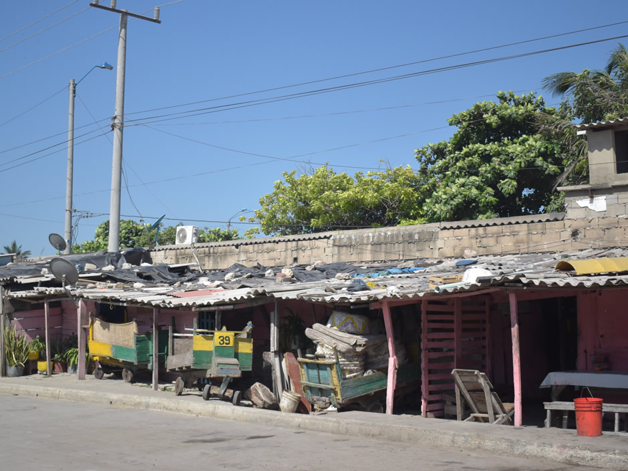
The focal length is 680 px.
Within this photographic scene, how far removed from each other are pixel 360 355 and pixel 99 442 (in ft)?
15.2

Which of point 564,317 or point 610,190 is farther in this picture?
point 610,190

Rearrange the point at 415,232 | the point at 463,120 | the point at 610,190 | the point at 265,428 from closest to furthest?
the point at 265,428 → the point at 610,190 → the point at 415,232 → the point at 463,120

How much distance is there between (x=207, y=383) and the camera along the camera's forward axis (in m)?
14.3

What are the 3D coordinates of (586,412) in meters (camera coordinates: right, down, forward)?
(3.49, 2.27, 8.79)

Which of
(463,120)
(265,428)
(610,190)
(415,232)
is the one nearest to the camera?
(265,428)

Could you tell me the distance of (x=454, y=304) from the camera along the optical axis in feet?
39.0

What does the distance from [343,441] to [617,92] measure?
17697 millimetres

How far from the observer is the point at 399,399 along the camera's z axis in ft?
40.7

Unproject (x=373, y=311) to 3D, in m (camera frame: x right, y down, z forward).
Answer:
(1.12, 1.44, 12.89)

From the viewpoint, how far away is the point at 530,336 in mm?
13351

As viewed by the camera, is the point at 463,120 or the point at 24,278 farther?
the point at 463,120

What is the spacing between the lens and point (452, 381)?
1202 cm

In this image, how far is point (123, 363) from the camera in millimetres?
16268

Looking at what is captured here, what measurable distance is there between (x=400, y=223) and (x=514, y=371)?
750 inches

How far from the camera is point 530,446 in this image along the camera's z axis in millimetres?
8346

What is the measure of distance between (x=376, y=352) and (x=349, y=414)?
4.37 ft

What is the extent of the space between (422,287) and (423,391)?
180 cm

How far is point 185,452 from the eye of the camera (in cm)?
879

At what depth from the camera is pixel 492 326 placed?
43.3ft

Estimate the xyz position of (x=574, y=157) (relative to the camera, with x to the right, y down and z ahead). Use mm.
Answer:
(9377, -2812, 24685)

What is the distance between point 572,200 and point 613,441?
8.49 meters
